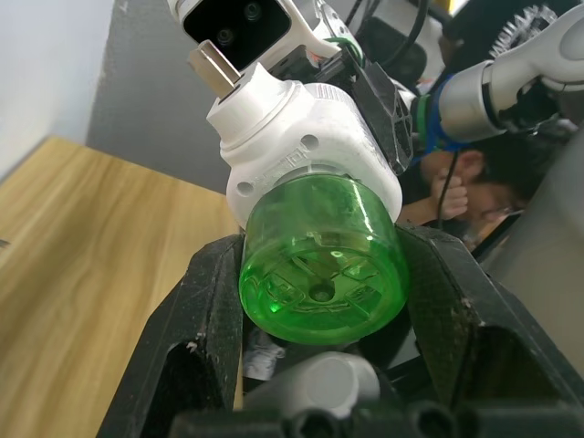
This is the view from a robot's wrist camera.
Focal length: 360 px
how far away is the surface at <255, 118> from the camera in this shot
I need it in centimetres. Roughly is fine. Somewhere near 10 cm.
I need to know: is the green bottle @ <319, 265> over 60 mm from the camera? yes
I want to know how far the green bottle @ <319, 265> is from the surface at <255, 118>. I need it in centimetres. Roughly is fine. Around 5 cm, point to point.
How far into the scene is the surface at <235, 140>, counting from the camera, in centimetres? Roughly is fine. Approximately 11 cm.
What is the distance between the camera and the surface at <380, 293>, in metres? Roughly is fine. Roughly 0.09 m from the viewpoint.
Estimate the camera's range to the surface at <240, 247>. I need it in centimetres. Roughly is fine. The camera is 9 cm from the surface at <240, 247>.
